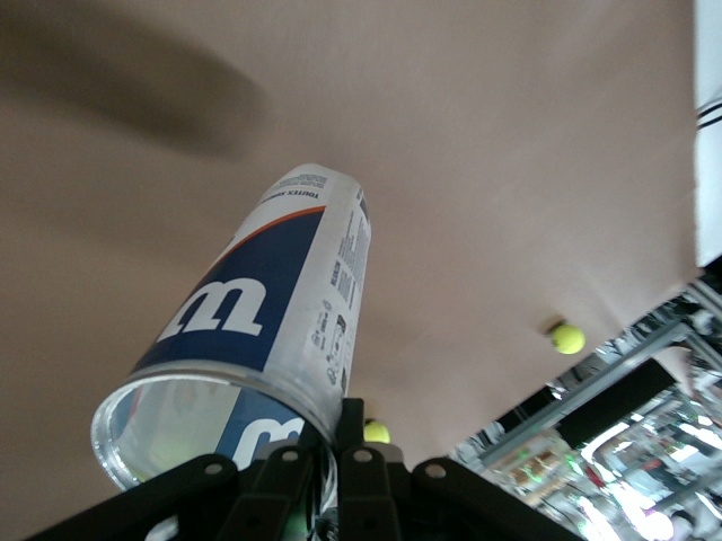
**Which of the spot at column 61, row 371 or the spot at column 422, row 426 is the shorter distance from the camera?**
The spot at column 61, row 371, by the look of it.

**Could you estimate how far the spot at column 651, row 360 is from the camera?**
1.738 meters from the camera.

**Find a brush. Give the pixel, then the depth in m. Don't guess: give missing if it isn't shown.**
missing

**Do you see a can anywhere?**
Yes.

